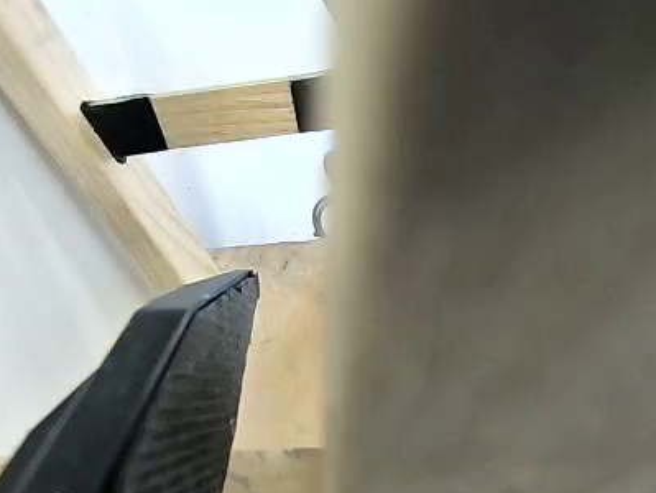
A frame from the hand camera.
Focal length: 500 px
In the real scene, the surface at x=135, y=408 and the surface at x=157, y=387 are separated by 0.003m, point to point.
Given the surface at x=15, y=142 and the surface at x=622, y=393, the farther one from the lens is the surface at x=15, y=142.
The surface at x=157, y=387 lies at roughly 0.062m from the camera.
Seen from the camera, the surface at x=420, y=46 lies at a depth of 0.043m.
